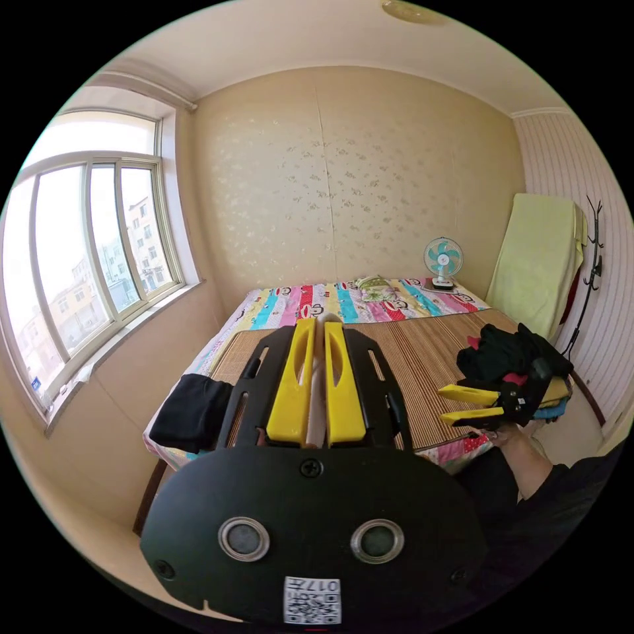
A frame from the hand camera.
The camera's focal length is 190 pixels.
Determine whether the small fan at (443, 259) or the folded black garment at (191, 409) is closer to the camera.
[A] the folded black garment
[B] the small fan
A
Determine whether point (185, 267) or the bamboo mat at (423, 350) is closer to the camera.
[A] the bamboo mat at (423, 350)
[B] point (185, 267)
A
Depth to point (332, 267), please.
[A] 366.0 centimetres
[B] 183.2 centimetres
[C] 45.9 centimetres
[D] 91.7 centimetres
B
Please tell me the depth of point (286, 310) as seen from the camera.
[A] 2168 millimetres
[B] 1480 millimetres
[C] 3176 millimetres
B
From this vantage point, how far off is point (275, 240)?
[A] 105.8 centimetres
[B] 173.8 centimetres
B
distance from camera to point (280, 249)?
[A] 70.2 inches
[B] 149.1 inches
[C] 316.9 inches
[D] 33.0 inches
A
